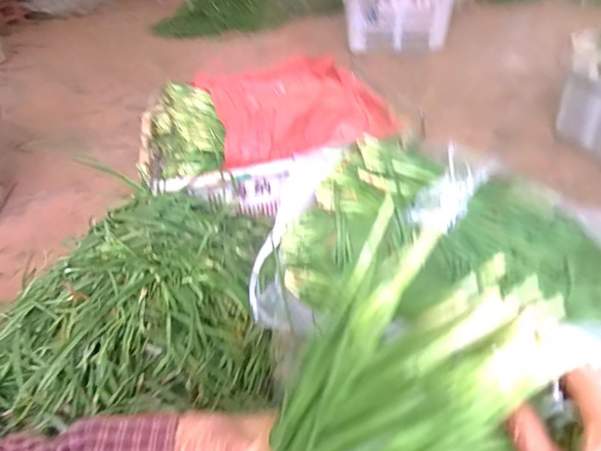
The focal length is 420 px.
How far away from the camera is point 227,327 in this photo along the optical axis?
0.86 metres

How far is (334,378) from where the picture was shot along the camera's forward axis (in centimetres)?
26.8

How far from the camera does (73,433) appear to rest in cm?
32.6

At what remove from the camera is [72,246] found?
38.82 inches

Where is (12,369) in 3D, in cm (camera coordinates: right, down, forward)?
(-49.9, 24.9, 72.9)

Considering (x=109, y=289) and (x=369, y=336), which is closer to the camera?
(x=369, y=336)

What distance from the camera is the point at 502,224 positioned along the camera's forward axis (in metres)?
0.62

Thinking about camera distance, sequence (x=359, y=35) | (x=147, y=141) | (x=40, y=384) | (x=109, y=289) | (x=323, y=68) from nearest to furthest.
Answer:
(x=40, y=384) → (x=109, y=289) → (x=147, y=141) → (x=323, y=68) → (x=359, y=35)

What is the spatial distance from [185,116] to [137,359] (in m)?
0.57

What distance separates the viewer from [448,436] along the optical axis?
24.4 cm

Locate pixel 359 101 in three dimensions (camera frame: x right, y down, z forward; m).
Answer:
(0.164, -0.345, 1.172)

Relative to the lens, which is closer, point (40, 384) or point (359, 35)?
point (40, 384)

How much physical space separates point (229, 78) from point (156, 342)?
2.647 feet

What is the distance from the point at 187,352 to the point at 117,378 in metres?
0.13

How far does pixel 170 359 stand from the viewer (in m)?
0.81

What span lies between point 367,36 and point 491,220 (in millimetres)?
2348

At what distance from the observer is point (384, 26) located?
263.3 centimetres

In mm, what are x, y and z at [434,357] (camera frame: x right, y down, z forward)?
(78, 76, 244)

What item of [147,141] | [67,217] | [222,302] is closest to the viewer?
[222,302]

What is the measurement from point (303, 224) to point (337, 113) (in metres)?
0.51

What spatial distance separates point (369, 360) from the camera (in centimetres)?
26.0

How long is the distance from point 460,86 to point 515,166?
517 millimetres

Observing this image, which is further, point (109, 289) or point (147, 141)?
point (147, 141)
